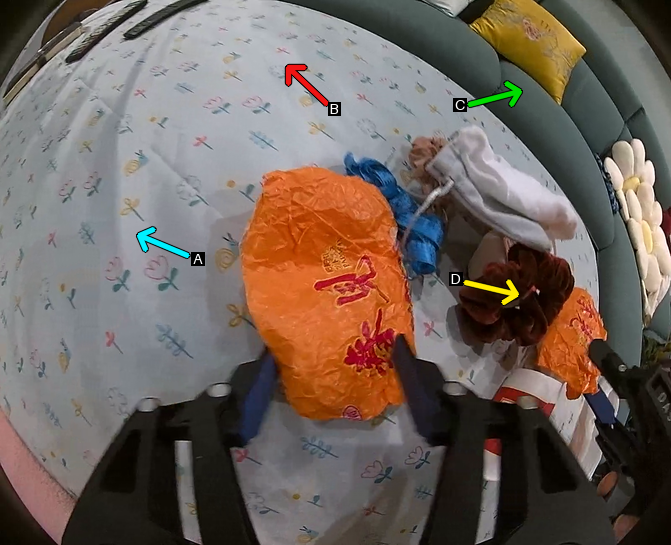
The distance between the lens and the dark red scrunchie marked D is 13.2 centimeters.
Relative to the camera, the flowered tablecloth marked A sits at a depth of 12.0 centimeters.
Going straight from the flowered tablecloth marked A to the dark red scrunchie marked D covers 23.2 centimeters.
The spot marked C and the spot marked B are 72.0 centimeters apart.
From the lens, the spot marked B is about 17.6 centimeters away.
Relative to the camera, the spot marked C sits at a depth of 46.1 centimeters.
